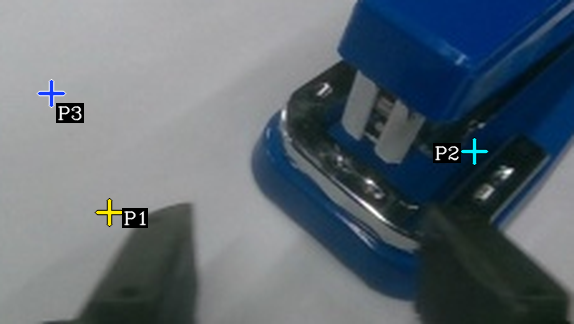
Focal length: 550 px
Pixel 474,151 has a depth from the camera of 12.7 cm.
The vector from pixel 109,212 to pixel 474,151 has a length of 8.4 cm.
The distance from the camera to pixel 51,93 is 14.4 cm.
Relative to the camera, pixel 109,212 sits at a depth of 12.4 cm.
